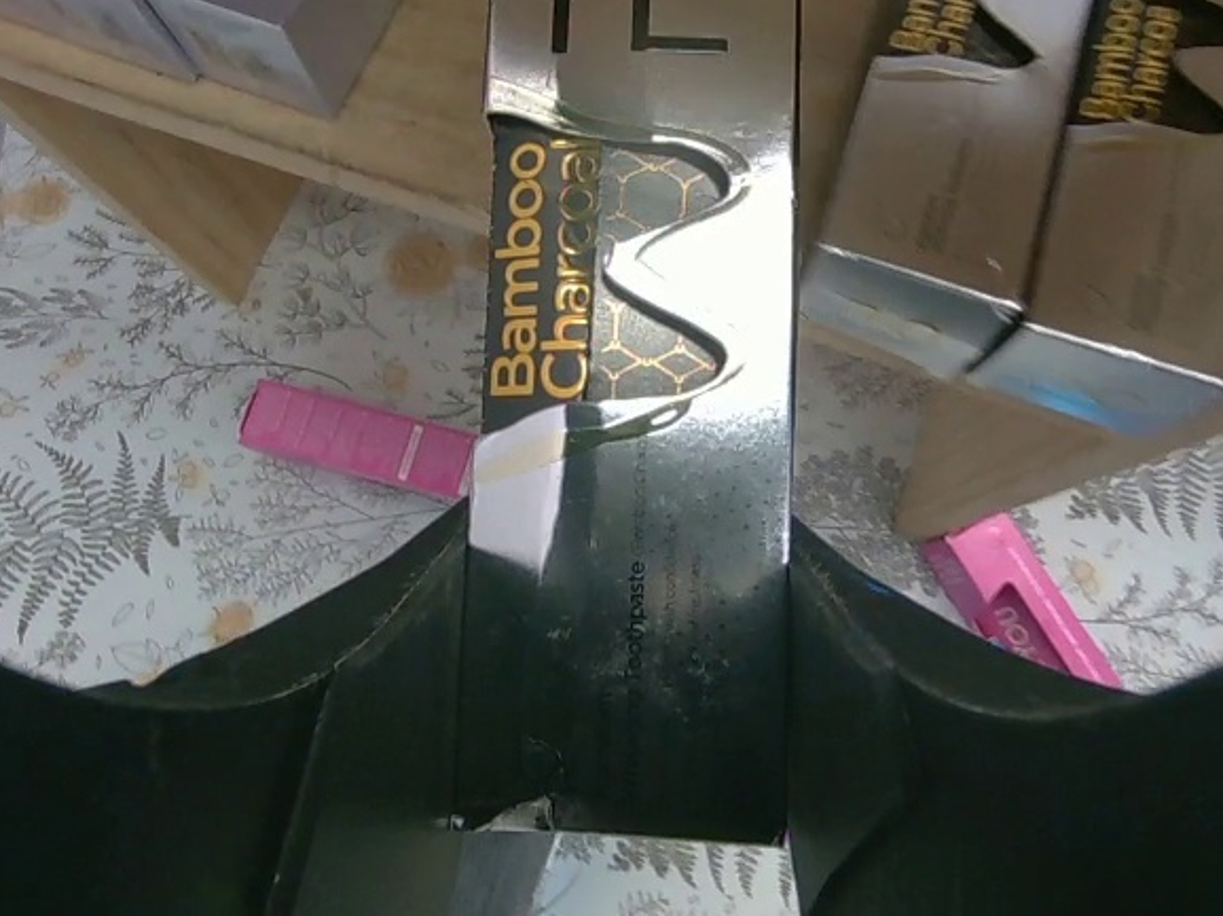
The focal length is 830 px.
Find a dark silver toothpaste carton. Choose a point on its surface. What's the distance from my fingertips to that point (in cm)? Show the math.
Where the fingertips would meet: at (623, 516), depth ~ 14.9 cm
Dark silver toothpaste carton: at (627, 589), depth ~ 11.1 cm
Ahead = object depth - fingertip depth = 11.1 - 14.9 = -3.8 cm
Right of the fingertips ~ 0.1 cm
Down from the fingertips ~ 0.5 cm
Straight-line distance = sqrt(ahead**2 + right**2 + down**2) = sqrt((-3.8)**2 + 0.1**2 + 0.5**2) = 3.8 cm
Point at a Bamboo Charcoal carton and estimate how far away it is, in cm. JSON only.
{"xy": [1135, 339], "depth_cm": 17.8}
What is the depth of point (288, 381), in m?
0.44
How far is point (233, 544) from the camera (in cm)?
41.9
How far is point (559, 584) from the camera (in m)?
0.11
